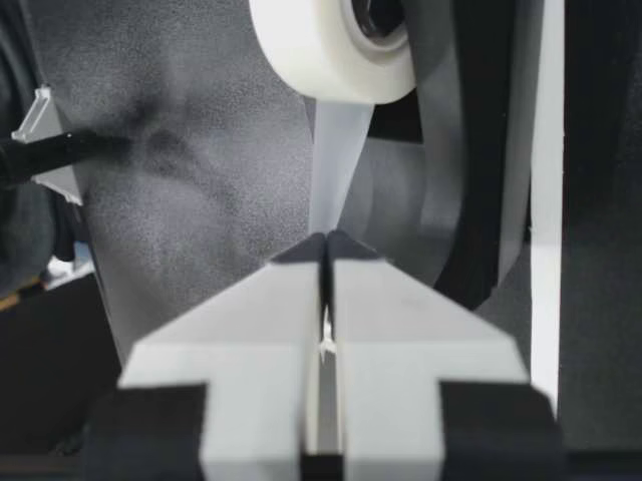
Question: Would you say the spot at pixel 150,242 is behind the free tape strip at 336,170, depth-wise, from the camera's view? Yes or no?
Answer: yes

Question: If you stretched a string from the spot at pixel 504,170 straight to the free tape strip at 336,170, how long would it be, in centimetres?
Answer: About 4.5 centimetres apart.

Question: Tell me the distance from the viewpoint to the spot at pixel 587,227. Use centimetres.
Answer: The depth is 18.4 centimetres.

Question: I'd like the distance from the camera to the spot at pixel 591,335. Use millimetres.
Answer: It's 194 millimetres away.

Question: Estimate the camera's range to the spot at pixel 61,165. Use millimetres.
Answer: 398 millimetres from the camera.

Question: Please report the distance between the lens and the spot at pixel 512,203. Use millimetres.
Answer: Roughly 180 millimetres from the viewpoint.

